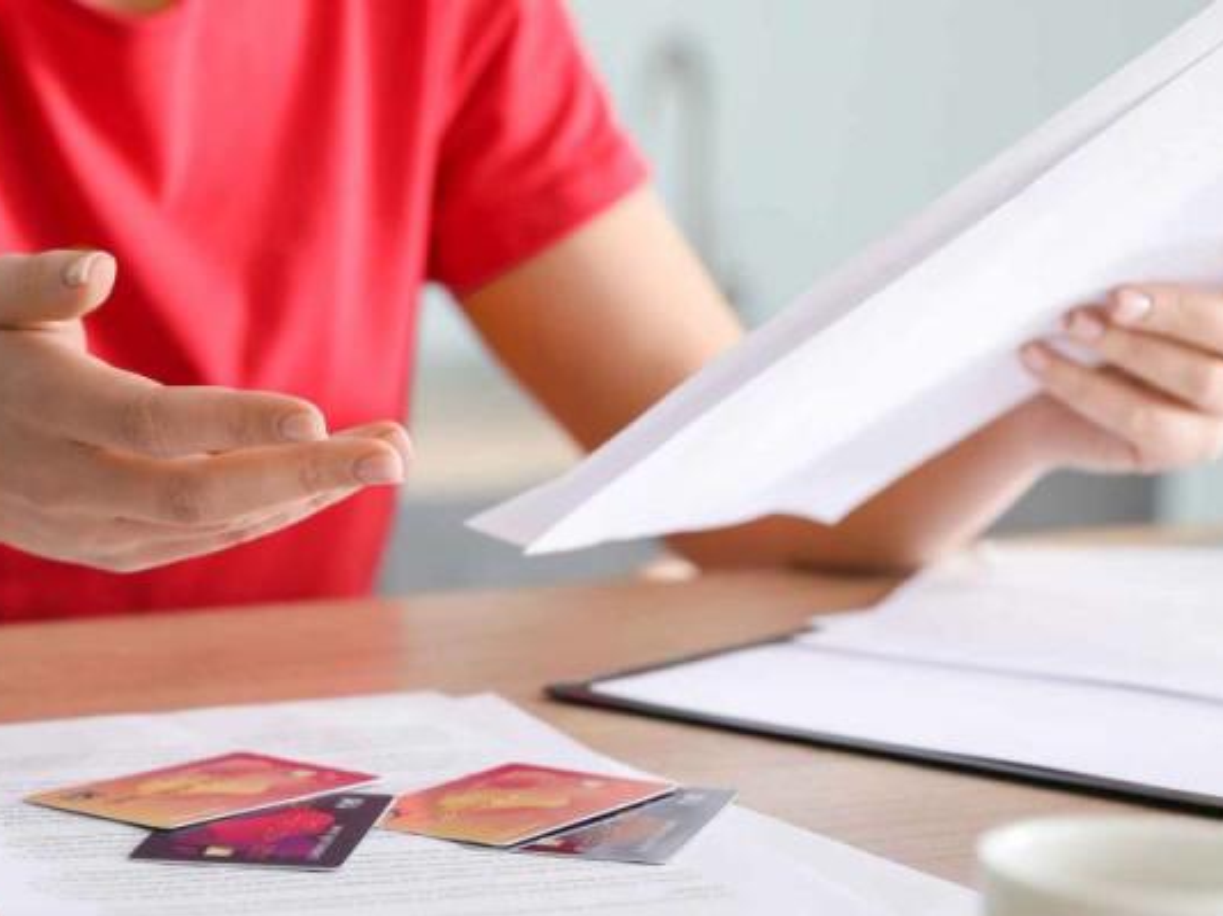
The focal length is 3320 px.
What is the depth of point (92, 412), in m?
0.923
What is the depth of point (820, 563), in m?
1.307
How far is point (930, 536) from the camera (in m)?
1.267
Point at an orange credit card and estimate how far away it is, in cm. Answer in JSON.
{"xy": [203, 790], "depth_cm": 88.1}
